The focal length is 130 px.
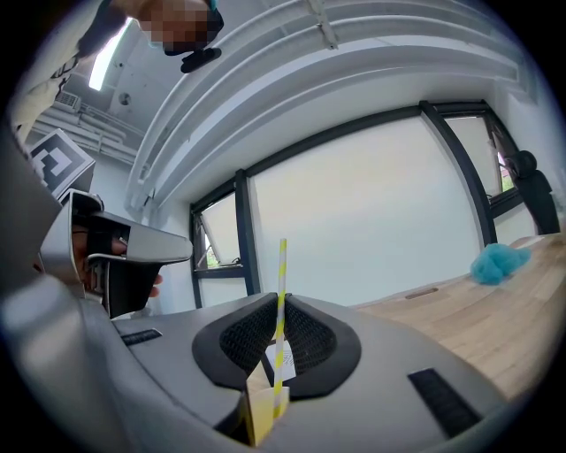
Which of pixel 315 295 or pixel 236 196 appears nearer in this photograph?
pixel 315 295

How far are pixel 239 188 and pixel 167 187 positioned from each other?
3.357 ft

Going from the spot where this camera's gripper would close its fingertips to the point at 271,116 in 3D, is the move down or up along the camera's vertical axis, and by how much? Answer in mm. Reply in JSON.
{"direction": "up", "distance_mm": 738}

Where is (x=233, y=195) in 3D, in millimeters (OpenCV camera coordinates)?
(-481, -284, 1184)

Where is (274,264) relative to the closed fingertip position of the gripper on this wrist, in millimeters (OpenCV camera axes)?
(-63, 213, 812)

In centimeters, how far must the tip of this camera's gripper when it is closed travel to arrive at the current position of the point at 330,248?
71.4

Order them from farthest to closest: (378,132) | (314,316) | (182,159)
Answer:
(182,159), (378,132), (314,316)

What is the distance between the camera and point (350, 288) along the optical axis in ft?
2.210

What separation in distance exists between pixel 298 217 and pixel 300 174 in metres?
0.309

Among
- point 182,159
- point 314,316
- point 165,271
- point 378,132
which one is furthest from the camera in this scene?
point 165,271

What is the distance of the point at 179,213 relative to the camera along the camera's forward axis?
4.211 ft

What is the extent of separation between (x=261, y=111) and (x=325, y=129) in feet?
1.522

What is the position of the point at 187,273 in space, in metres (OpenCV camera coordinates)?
(-1.054, 0.518, 1.226)

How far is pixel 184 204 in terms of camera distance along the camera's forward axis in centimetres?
134.9

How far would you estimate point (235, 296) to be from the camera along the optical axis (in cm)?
103.6

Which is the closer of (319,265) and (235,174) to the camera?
(319,265)

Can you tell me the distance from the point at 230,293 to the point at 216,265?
0.580m

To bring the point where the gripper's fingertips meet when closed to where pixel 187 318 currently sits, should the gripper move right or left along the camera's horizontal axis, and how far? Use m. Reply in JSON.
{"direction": "left", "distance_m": 0.048}

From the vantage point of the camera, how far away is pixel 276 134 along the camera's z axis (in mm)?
786

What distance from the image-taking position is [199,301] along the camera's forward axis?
122.7cm

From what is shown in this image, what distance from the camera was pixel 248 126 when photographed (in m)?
0.783

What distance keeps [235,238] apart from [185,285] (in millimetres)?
777

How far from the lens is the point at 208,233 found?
4.901 ft

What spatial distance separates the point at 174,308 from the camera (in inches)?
39.45

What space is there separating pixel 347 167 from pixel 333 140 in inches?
9.84

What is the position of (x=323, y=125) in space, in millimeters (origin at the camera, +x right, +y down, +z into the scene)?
(261, -684, 757)

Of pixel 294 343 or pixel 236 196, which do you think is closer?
pixel 294 343
